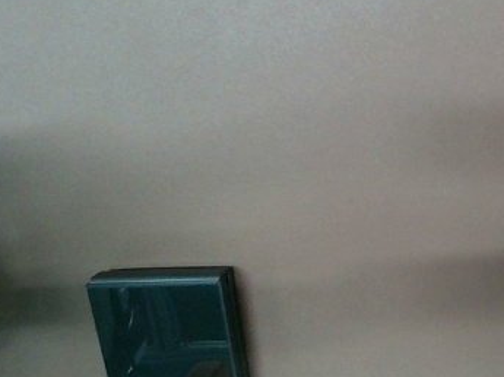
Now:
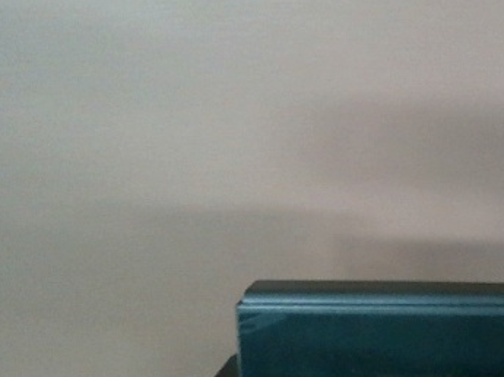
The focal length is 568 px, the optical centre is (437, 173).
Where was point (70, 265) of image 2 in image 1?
[440, 84]
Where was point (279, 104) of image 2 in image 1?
out of view
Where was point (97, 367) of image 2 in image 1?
[471, 172]
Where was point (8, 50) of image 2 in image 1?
out of view
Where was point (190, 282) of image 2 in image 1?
out of view
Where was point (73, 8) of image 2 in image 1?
out of view
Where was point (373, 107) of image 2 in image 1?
out of view
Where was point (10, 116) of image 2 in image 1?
out of view
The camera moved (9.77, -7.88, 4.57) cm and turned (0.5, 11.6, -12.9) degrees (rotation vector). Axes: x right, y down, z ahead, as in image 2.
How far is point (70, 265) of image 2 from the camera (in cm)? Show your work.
Same point in image 1: (440, 84)
Lens distortion: small
Corrected for the turn = (440, 84) rotated by (-0.5, -11.6, 12.9) degrees = (344, 78)
Parallax in x = 344 - 70 = 274 px
Pixels from centre = 344 - 437 = -93 px
Depth = (focal length * move right - pixels from centre * move ahead) / parallax = (568 * 9.77 - (-93) * 4.57) / 274 = (5549.36 - (-425.01)) / 274 = 5974.37 / 274 = 21.8 cm
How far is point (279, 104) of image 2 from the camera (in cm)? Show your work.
Same point in image 1: out of view, so can't triangulate
Depth by eye ~ 20.7 cm
